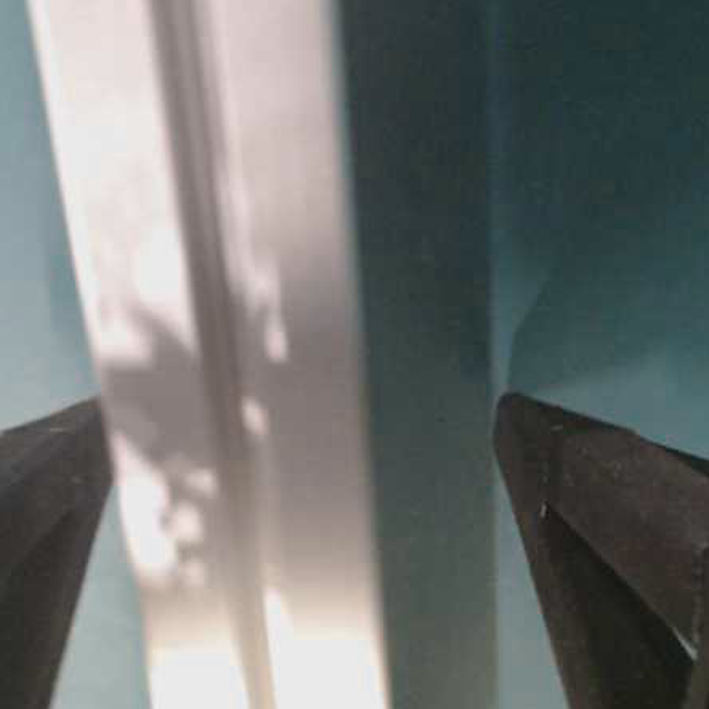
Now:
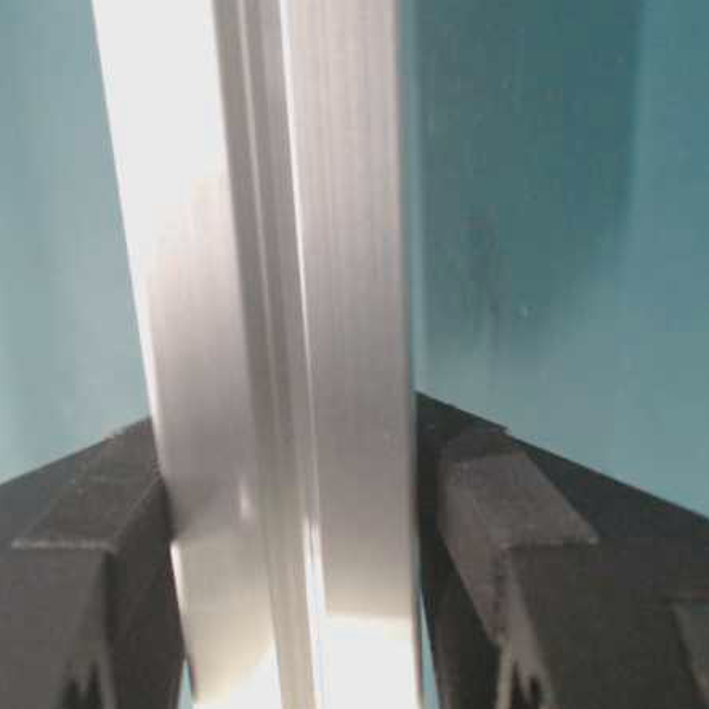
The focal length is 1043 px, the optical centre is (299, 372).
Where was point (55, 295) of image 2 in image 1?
out of view
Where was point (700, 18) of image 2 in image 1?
out of view
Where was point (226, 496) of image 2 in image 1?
moved
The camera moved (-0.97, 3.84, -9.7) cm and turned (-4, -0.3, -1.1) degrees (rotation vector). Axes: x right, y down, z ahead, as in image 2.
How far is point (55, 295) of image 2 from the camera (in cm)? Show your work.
Same point in image 1: out of view, so can't triangulate
Estimated depth ≈ 29.1 cm
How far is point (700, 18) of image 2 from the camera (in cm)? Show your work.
Same point in image 1: out of view, so can't triangulate
Estimated depth ≈ 24.7 cm
